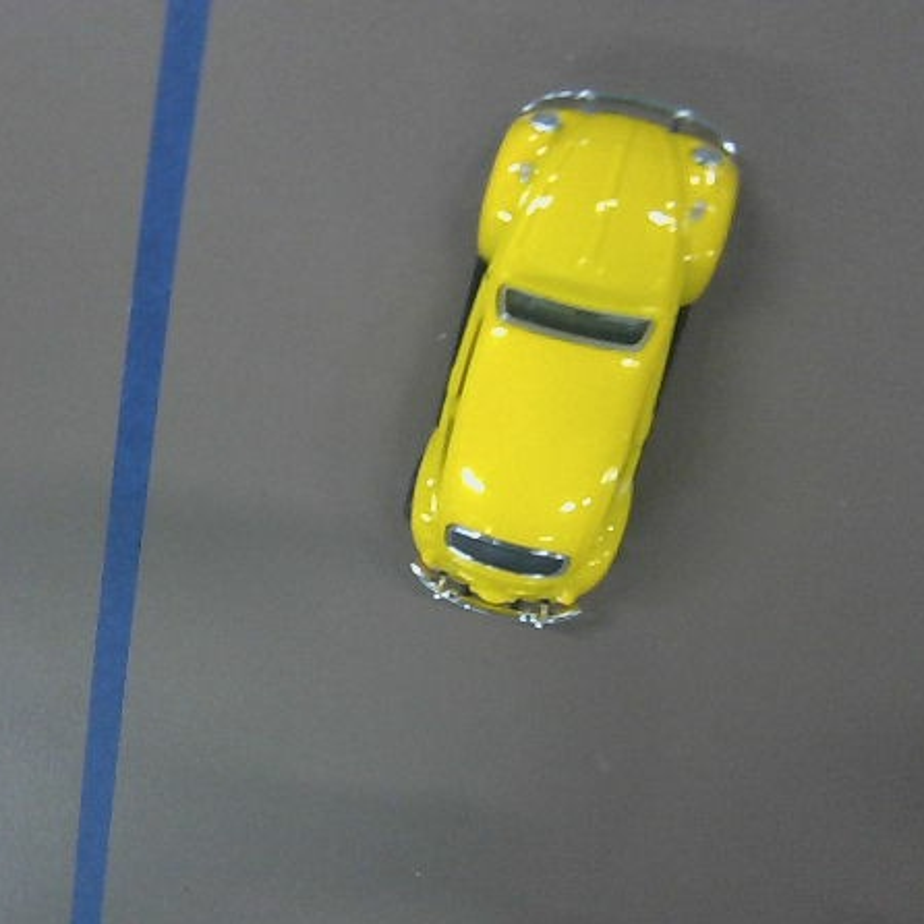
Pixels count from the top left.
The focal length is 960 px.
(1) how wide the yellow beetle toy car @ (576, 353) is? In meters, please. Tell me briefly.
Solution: Edge to edge, the yellow beetle toy car @ (576, 353) spans 0.042 meters.
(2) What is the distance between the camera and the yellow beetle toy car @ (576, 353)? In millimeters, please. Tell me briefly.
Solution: The yellow beetle toy car @ (576, 353) is at a depth of 192 millimeters.
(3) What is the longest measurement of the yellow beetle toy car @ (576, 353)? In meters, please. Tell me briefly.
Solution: At its longest, the yellow beetle toy car @ (576, 353) measures roughly 0.113 meters.
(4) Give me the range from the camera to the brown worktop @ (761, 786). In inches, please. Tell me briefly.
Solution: In this image, the depth of the brown worktop @ (761, 786) is roughly 9.7 inches.
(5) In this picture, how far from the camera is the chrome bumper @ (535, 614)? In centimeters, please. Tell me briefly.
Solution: Along the camera's viewing axis, the chrome bumper @ (535, 614) is 22.0 centimeters out.
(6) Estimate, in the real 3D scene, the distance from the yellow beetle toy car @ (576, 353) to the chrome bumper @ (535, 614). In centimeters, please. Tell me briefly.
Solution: The yellow beetle toy car @ (576, 353) and the chrome bumper @ (535, 614) are 6.2 centimeters apart.
